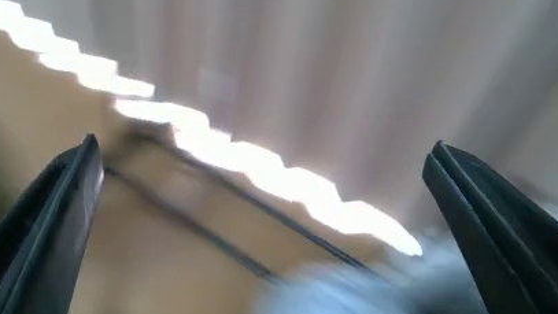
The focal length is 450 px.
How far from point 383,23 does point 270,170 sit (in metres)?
0.47

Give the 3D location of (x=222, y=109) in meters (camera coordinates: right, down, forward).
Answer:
(-0.142, -0.120, 1.122)

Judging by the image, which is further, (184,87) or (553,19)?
(184,87)

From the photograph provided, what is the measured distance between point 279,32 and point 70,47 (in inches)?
27.16

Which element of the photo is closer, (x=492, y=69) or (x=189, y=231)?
(x=492, y=69)

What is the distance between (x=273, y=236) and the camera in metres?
1.03

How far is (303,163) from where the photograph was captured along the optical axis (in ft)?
3.63

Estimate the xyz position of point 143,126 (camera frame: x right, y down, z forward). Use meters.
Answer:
(-0.371, -0.082, 1.198)

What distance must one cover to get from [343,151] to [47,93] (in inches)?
33.40

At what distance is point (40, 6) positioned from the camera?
122.6cm

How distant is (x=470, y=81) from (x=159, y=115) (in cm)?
76.8

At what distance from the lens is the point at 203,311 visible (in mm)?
887

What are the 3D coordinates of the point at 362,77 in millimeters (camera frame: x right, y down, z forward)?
(163, -156, 911)

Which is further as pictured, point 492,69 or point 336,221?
point 336,221

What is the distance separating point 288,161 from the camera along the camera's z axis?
112.7cm

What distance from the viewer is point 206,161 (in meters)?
1.15

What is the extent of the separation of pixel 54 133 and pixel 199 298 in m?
0.60

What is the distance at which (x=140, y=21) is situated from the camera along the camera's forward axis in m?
1.07

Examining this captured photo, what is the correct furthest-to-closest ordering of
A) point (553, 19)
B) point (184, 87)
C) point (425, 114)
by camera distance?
1. point (184, 87)
2. point (425, 114)
3. point (553, 19)

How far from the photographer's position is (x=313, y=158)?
1.08m

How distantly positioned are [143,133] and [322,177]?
48.9 cm

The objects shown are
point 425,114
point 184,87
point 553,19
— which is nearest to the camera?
point 553,19

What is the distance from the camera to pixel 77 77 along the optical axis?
4.235 ft
